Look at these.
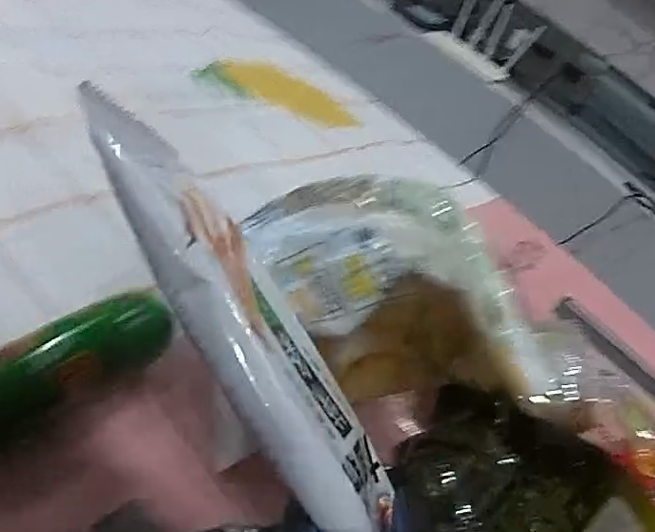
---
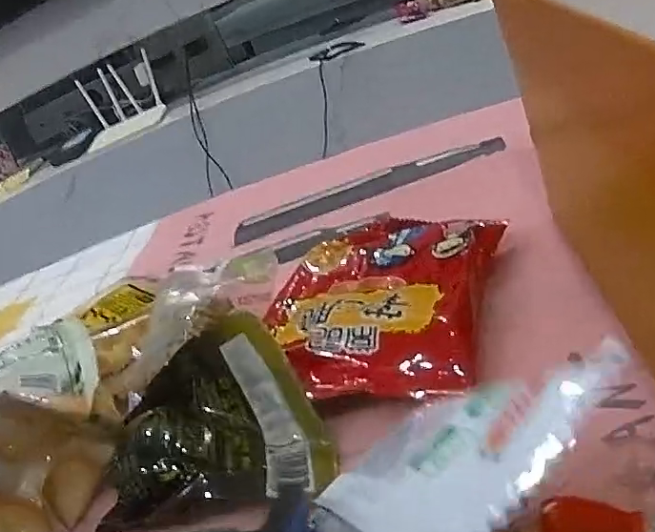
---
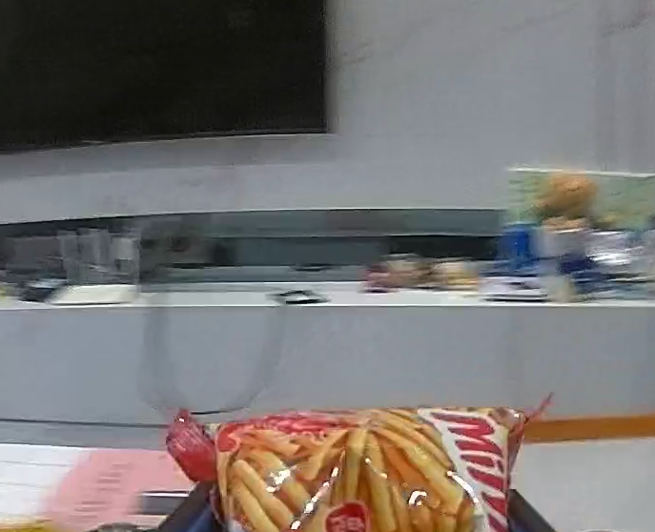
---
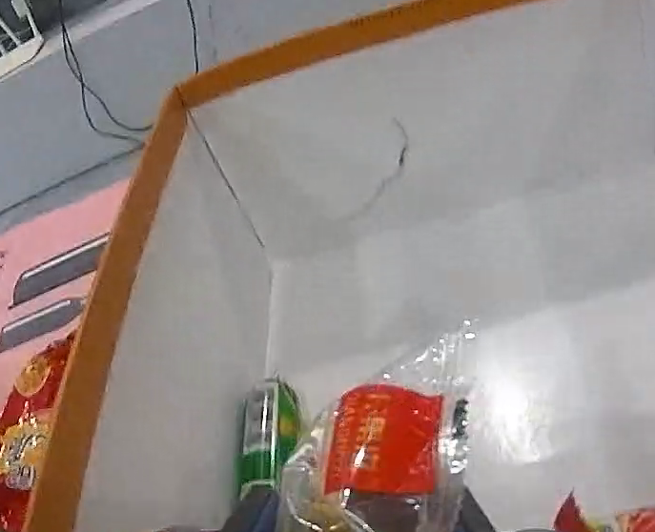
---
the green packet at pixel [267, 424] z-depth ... 25.8 centimetres
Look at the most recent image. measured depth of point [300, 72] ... 29.5 centimetres
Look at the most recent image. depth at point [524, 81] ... 29.3 centimetres
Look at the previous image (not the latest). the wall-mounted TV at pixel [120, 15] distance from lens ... 167.0 centimetres
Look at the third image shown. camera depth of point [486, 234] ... 181.2 centimetres
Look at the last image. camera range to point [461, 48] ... 28.5 centimetres
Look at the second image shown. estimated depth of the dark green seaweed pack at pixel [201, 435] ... 23.1 centimetres
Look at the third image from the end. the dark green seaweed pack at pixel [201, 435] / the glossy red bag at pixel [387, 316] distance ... 7.7 centimetres
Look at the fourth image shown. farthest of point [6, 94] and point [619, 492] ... Point [6, 94]
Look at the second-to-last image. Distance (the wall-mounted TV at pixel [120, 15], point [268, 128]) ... 48.3 centimetres
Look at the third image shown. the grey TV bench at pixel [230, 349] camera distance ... 162.2 centimetres
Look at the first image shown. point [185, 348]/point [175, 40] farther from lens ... Point [175, 40]
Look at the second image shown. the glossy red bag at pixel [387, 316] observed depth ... 25.2 centimetres
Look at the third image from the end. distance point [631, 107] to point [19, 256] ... 173.0 centimetres
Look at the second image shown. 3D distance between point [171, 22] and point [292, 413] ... 162.2 centimetres
